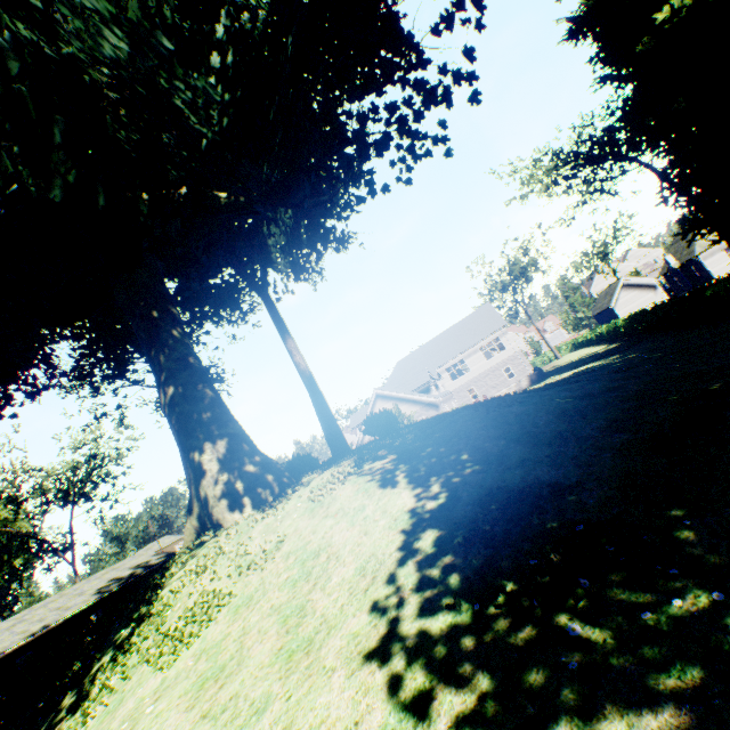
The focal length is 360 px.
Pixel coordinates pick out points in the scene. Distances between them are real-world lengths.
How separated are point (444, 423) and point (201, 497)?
27.4ft

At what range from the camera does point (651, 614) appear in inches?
109

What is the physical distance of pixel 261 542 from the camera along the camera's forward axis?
28.6 feet

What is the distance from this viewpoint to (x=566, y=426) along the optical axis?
7.71m

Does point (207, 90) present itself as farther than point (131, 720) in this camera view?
Yes

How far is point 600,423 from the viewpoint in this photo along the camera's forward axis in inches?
281

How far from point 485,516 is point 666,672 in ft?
10.4

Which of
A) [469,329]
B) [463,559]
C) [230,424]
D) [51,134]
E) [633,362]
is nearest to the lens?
[463,559]

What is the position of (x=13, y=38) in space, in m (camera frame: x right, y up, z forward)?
(-6.95, 6.46, 7.21)

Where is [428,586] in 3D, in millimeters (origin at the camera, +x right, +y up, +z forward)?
(785, -2752, 4527)

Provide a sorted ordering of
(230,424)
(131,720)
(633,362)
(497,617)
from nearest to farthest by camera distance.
(497,617)
(131,720)
(230,424)
(633,362)

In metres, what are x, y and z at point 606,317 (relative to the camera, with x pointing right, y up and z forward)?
(32.72, 6.42, 49.50)

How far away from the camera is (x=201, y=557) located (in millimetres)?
10234

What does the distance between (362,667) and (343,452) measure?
1243 centimetres

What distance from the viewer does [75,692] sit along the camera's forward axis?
26.1ft

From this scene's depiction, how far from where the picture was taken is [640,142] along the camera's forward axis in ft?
80.4

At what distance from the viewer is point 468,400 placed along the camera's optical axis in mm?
46594

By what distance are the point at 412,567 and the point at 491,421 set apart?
518 cm

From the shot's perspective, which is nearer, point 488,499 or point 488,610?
point 488,610

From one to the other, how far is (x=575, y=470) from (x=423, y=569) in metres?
2.82

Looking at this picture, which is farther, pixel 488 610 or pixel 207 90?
pixel 207 90

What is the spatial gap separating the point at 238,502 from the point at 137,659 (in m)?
4.88

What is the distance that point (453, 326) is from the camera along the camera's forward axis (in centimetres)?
5188
